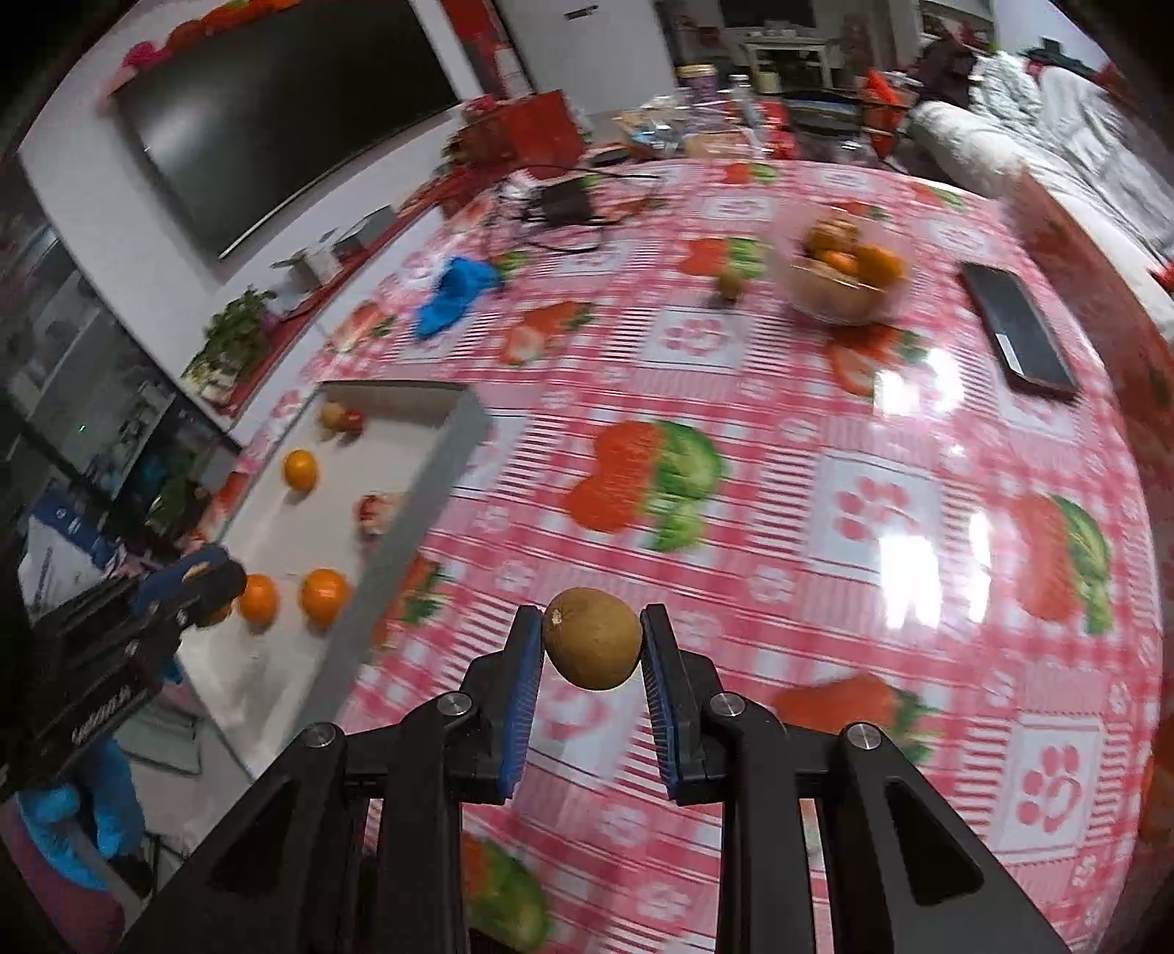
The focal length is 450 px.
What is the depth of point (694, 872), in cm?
13.3
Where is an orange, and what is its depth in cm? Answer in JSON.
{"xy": [323, 597], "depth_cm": 22.8}
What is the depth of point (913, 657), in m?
0.153
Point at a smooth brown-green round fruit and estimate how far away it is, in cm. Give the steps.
Position in the image: (588, 627)
Edge pixels: (592, 588), (592, 690)
Size in pixels = 690 − 588 = 102 px
True size ≈ 2.6 cm
Distance = focal length × true size / size in pixels = 450 × 2.6 / 102 = 11.5 cm
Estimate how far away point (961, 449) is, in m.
0.192
